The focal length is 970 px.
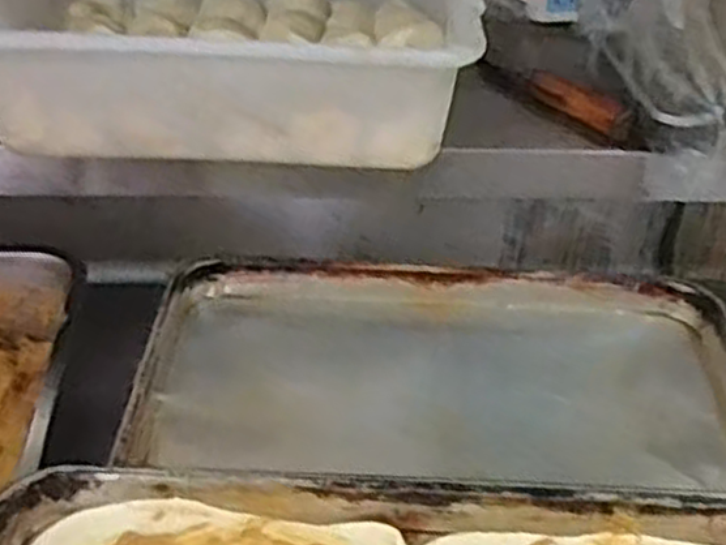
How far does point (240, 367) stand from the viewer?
0.670 metres

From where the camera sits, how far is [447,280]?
2.420 ft

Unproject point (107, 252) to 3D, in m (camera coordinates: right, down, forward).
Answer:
(-0.280, -0.021, 1.067)

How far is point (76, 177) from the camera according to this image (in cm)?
74.8

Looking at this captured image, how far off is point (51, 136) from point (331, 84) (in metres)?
0.194

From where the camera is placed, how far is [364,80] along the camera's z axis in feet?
2.031

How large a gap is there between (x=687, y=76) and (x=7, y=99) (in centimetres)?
47.0

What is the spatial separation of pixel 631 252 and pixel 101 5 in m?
0.648

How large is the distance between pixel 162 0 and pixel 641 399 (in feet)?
1.620

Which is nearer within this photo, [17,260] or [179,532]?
[179,532]

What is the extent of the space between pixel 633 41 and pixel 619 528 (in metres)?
0.401

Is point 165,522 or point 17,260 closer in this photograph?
point 165,522

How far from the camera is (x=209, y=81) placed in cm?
61.5

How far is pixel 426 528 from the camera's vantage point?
50.8 cm

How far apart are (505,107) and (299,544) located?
474 mm

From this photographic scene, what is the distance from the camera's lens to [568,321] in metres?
0.719

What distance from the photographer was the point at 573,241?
1118 mm

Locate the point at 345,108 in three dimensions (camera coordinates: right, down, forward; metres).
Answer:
(-0.011, -0.105, 0.630)

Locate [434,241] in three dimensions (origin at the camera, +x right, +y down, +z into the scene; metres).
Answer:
(0.079, -0.033, 1.078)

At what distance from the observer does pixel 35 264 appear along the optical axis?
33.93 inches
